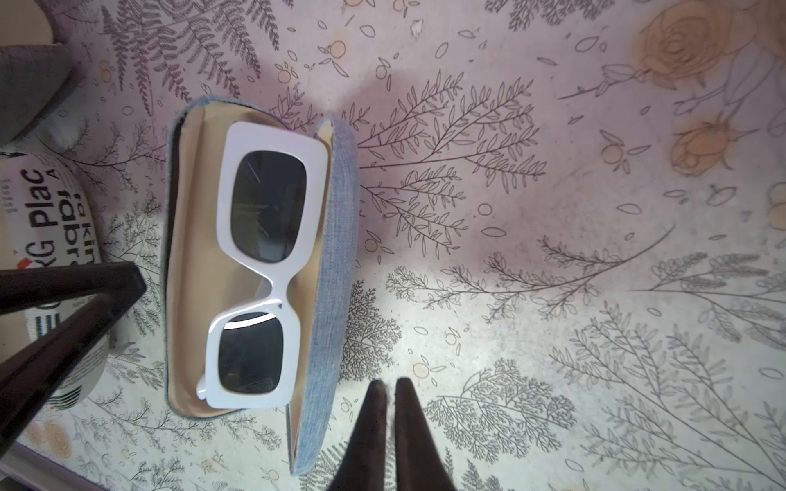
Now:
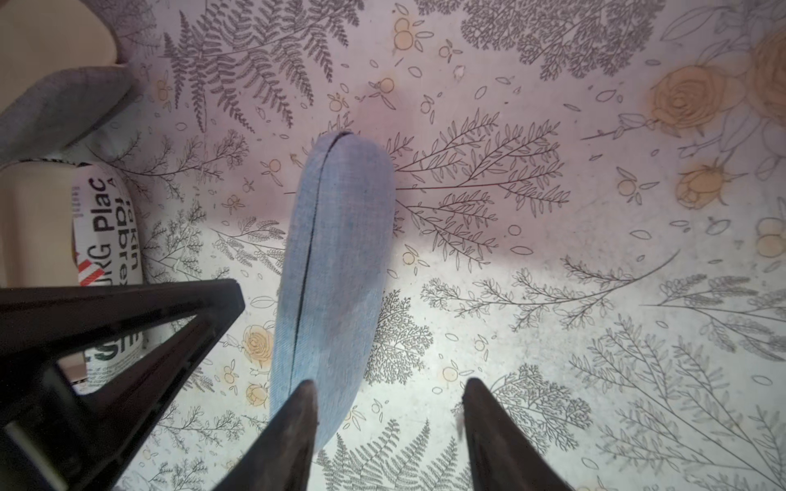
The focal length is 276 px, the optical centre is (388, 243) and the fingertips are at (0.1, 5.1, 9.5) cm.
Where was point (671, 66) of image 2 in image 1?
[664, 3]
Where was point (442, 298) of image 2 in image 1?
[409, 288]
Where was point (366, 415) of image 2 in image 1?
[336, 414]
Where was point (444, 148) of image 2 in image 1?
[404, 118]
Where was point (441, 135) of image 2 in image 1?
[400, 104]
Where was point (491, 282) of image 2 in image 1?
[461, 269]
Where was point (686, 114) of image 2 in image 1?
[683, 60]
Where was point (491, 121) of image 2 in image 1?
[455, 84]
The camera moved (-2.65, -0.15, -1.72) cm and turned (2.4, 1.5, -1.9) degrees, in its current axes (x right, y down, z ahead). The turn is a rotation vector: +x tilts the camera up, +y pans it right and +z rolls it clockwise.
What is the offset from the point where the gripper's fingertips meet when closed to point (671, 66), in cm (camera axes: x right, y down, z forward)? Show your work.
Same point in image 1: (664, 3)
Lens distortion: small
Without the rotation = (664, 3) rotated by (-2.4, -1.5, 1.9) degrees = (648, 37)
Parallax in y = 37 - 66 = -29 px
Pixels from centre = 37 - 243 = -206 px
Depth = (focal length * move down - pixels from centre * move ahead) / parallax = (276 * (-0.15) - (-206) * (-1.72)) / (-29) = (-41.4 - 354.32) / (-29) = -395.72 / (-29) = 13.6 cm
Right of the camera ≈ 14.0 cm
Down from the camera ≈ -8.2 cm
Offset = (right, down, depth) - fingertips = (14.0, -8.2, 13.6) - (0.1, 5.1, 9.5) = (13.9, -13.3, 4.1) cm
Is that point where the fingertips would close? no
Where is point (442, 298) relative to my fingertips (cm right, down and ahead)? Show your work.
Same point in image 1: (409, 288)
Lens distortion: small
Without the rotation = (409, 288) rotated by (-2.4, -1.5, 1.9) degrees = (400, 300)
Parallax in x = 400 - 442 = -42 px
Pixels from centre = 400 - 388 = 12 px
Depth = (focal length * move right - pixels from centre * move ahead) / parallax = (276 * (-2.65) - 12 * (-1.72)) / (-42) = (-731.4 - (-20.64)) / (-42) = -710.76 / (-42) = 16.9 cm
Right of the camera ≈ 3.3 cm
Down from the camera ≈ 3.1 cm
Offset = (right, down, depth) - fingertips = (3.3, 3.1, 16.9) - (0.1, 5.1, 9.5) = (3.2, -2.0, 7.4) cm
Is that point where the fingertips would close? no
